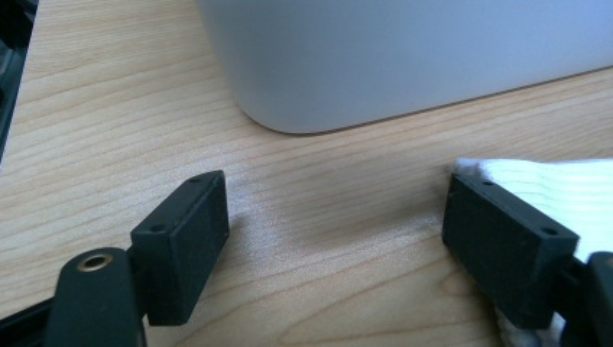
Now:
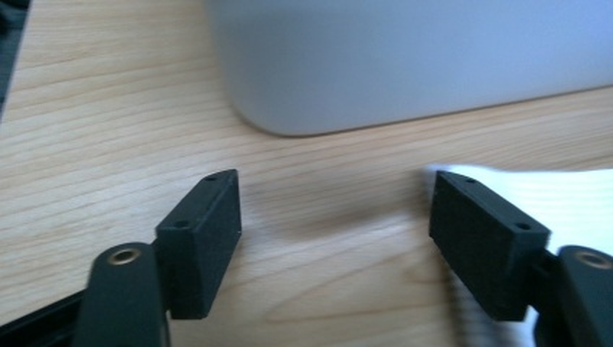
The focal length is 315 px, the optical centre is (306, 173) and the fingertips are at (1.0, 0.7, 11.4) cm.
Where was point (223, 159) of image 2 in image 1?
[230, 164]
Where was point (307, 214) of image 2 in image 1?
[321, 221]
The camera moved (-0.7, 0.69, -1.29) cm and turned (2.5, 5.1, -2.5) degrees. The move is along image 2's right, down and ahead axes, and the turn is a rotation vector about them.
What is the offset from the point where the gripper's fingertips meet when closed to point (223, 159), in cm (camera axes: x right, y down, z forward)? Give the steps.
Match in image 1: (230, 164)
Lens distortion: small
Corrected for the turn = (230, 164) rotated by (-2.5, -5.1, 2.5) degrees = (200, 174)
Parallax in x = 200 - 223 = -23 px
Pixels from centre = 200 - 306 = -106 px
Depth = (focal length · move right - pixels from centre · move ahead) / parallax = (315 · (-0.7) - (-106) · (-1.29)) / (-23) = (-220.5 - 136.74) / (-23) = -357.24 / (-23) = 15.5 cm
Right of the camera = (x - centre x) · depth / focal length = (223 - 306) · 15.5 / 315 = -4.1 cm
Down from the camera = (y - centre y) · depth / focal length = (159 - 173) · 15.5 / 315 = -0.7 cm
From the fingertips = (right, down, depth) - fingertips = (-4.1, -0.7, 15.5) - (1.0, 0.7, 11.4) = (-5.1, -1.4, 4.1) cm
Between the fingers? no
